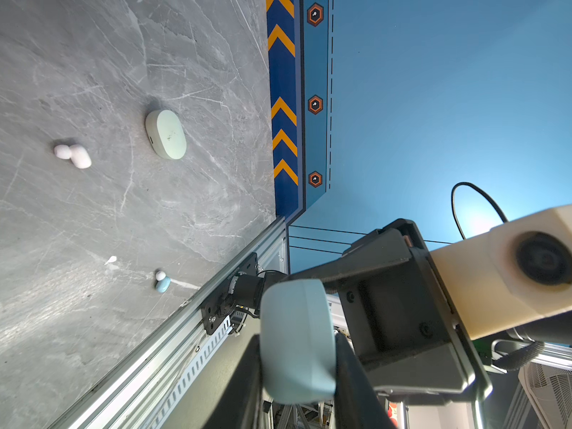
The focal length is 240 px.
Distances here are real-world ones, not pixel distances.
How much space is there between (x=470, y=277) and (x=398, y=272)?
0.129ft

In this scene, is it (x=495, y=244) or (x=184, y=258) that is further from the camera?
(x=184, y=258)

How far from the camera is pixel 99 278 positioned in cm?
28.3

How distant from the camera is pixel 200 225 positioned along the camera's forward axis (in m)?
0.427

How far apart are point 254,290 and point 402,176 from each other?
0.477m

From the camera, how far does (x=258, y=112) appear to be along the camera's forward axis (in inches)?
22.76

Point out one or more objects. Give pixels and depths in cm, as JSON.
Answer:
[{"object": "mint green case", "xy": [165, 134], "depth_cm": 31.4}]

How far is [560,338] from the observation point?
142 millimetres

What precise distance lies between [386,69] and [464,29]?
17.0 centimetres

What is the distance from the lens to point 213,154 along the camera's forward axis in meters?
0.444

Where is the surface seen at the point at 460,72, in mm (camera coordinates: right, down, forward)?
(406, -309, 530)

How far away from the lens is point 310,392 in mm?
79

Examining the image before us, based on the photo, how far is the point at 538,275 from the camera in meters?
0.093

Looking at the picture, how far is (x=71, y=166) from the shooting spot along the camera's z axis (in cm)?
24.8

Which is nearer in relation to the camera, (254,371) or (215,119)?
(254,371)

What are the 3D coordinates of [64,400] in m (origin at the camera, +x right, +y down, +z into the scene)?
(-0.227, 0.179, 0.265)

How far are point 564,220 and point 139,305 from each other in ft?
1.324

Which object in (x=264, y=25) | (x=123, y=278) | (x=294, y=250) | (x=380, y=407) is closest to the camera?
(x=380, y=407)
